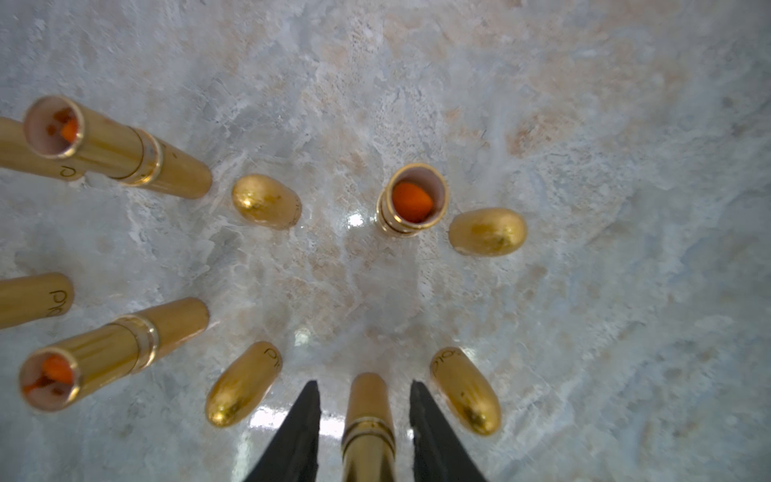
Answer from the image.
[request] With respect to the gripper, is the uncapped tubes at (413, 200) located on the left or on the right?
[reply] right
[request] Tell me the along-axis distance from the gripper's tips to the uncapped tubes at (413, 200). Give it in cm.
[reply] 0.9
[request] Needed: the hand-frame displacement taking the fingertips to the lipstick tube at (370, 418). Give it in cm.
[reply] left by 0.0, then down by 0.7, then back by 0.3
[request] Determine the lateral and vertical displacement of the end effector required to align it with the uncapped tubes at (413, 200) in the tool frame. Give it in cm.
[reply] right by 1.2, then up by 6.4
